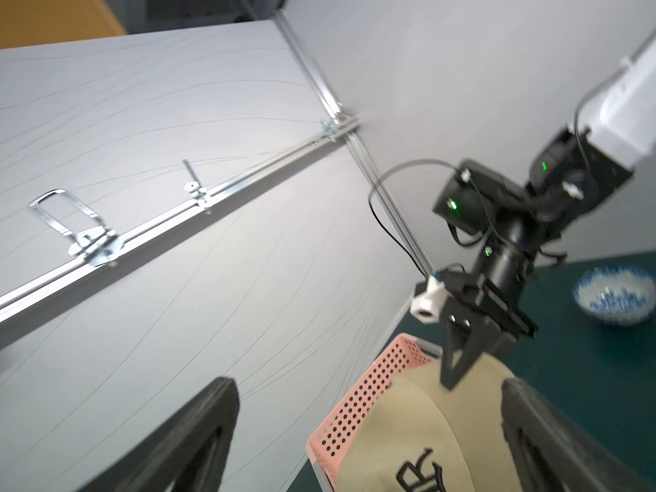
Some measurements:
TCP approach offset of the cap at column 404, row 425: 9.5 centimetres
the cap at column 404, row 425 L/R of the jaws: Right
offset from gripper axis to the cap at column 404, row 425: 3.5 centimetres to the right and 17.8 centimetres down
